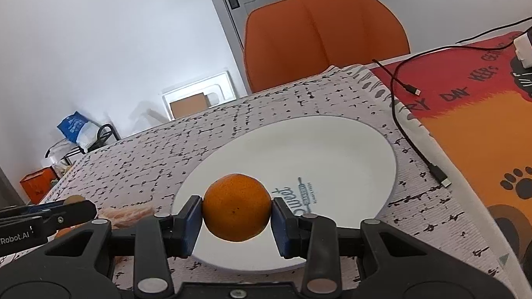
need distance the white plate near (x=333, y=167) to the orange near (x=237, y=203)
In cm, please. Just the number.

17.8

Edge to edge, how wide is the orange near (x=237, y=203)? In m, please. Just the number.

0.030

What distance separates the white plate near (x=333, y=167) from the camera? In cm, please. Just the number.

27.0

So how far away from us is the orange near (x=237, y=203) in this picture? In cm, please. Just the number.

11.9

